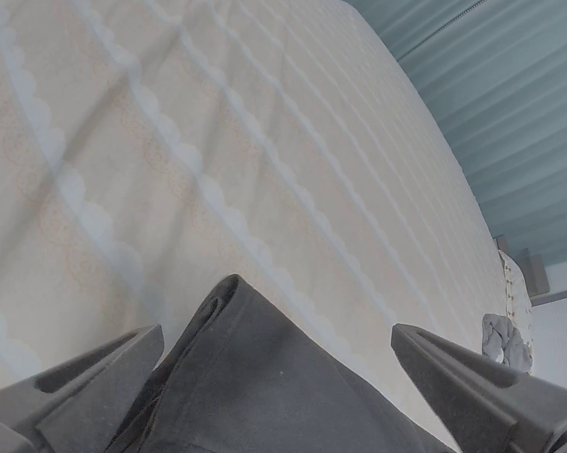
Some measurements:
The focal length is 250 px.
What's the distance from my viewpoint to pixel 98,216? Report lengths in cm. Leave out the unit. 11.5
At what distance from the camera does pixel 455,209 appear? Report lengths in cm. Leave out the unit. 63.3
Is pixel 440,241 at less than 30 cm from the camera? no
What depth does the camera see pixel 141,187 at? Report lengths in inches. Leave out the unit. 5.4
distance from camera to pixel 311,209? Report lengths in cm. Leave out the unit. 23.2
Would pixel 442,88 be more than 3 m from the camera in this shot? no
